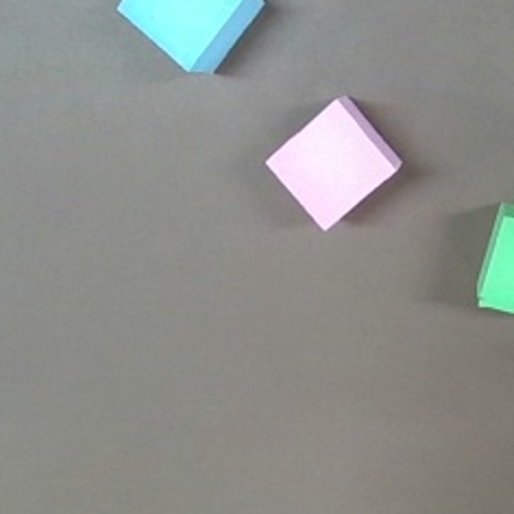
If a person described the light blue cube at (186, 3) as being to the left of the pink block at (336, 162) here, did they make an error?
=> No.
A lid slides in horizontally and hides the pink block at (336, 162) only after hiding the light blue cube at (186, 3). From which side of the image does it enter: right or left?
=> Left.
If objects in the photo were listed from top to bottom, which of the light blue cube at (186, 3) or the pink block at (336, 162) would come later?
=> The pink block.
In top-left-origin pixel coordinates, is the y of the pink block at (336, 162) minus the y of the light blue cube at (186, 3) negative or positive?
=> Positive.
